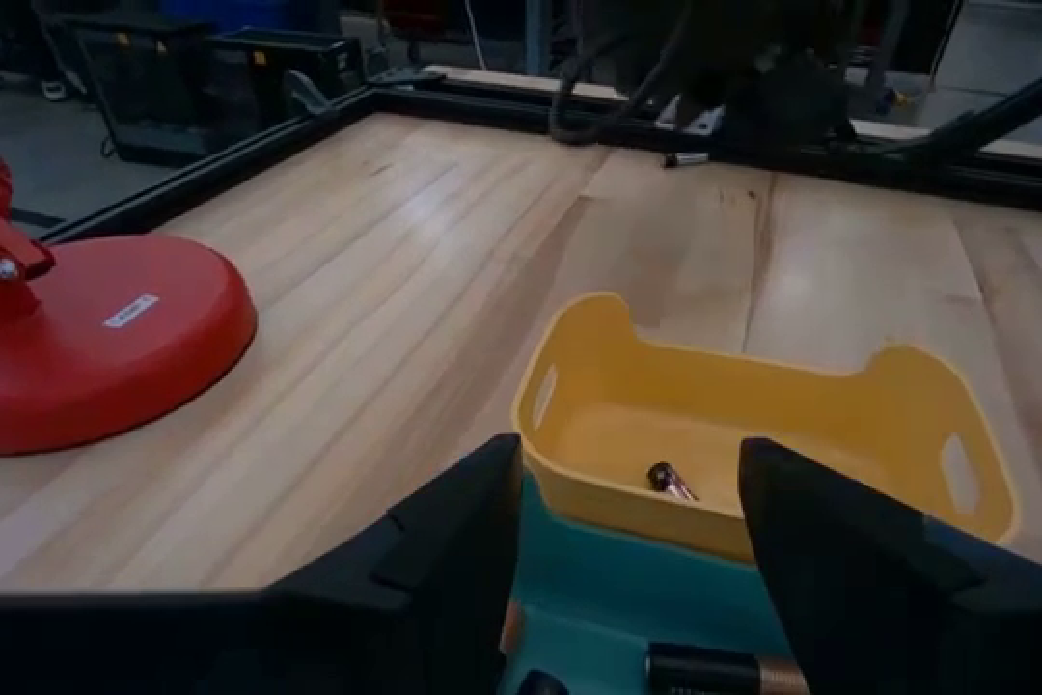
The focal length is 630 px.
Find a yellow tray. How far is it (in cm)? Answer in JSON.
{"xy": [630, 402], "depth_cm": 28.4}
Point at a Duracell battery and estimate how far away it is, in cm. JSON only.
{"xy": [685, 668], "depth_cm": 18.8}
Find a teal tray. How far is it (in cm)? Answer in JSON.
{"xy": [620, 591], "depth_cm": 20.2}
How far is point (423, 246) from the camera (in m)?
0.410
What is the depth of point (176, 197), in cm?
42.8
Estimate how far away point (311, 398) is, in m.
0.293
